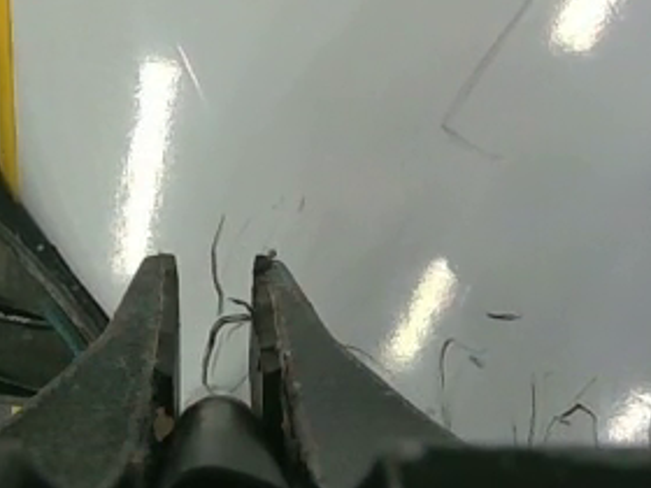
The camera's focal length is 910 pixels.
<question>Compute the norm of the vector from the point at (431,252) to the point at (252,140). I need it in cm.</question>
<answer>4.8 cm.</answer>
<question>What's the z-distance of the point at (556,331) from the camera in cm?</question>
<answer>19.3 cm.</answer>
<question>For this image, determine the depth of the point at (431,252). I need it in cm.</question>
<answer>20.0 cm.</answer>
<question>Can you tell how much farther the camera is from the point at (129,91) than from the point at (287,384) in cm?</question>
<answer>12.1 cm.</answer>
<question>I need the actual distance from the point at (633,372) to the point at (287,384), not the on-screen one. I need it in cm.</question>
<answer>11.3 cm.</answer>
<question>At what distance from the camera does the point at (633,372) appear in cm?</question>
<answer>19.0 cm.</answer>
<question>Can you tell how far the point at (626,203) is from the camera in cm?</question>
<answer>18.3 cm.</answer>
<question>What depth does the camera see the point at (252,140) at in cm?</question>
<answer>20.9 cm.</answer>
